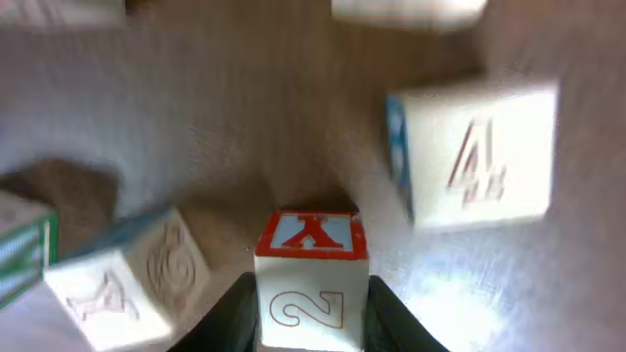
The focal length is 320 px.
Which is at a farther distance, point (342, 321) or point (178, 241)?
point (178, 241)

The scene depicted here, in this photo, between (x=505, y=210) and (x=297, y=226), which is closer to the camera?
(x=505, y=210)

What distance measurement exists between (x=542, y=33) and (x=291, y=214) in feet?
0.299

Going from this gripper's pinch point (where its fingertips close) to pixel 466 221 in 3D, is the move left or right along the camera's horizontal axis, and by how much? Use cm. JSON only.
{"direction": "right", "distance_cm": 3.7}

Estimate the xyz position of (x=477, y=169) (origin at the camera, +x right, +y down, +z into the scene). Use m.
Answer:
(0.038, -0.001, 0.072)

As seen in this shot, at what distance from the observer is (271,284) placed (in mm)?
81

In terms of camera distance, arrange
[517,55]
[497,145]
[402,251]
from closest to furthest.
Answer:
1. [497,145]
2. [517,55]
3. [402,251]

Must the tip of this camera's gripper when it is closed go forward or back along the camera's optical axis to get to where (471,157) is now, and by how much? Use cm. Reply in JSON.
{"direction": "back", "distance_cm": 2.4}

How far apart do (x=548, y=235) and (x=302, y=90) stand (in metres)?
0.096

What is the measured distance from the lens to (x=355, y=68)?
0.314 feet

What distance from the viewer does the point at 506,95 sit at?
66mm

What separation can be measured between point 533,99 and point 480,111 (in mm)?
11

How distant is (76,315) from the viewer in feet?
0.309

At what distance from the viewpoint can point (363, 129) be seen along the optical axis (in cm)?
10.1

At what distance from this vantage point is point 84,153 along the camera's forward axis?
11.1 centimetres

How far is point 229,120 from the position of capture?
0.340 feet

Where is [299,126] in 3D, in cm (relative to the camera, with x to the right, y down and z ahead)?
(-0.3, -1.6, 10.2)

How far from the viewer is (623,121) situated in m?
0.094

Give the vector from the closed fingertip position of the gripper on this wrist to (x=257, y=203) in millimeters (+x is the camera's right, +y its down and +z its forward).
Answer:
(-18, -25, 17)

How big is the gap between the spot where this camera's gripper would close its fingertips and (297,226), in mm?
20

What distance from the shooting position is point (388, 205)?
10.8 centimetres

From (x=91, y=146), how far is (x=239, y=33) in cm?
6.6

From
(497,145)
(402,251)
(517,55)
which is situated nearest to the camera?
(497,145)

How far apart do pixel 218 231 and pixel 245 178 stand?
0.077 ft

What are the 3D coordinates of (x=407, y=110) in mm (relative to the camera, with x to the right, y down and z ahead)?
(21, -14, 69)

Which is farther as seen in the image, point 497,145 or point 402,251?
point 402,251
